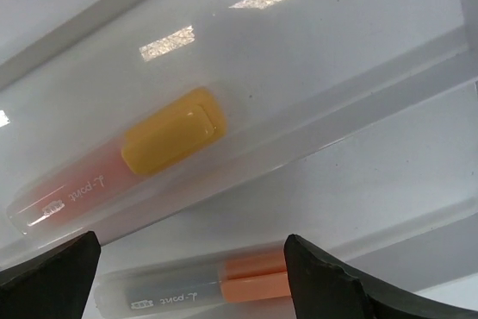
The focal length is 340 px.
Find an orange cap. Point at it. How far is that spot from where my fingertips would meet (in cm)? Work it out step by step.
Where the fingertips would meet: pixel (190, 242), depth: about 14.9 cm
Orange cap: pixel (255, 277), depth: about 17.2 cm
Ahead = object depth - fingertip depth = 17.2 - 14.9 = 2.3 cm
Right of the fingertips: about 3.2 cm
Down from the fingertips: about 2.1 cm
Total distance = sqrt(ahead^2 + right^2 + down^2) = sqrt(2.3^2 + 3.2^2 + 2.1^2) = 4.5 cm
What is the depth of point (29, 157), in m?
0.167
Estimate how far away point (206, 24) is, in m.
0.138
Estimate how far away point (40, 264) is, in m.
0.104
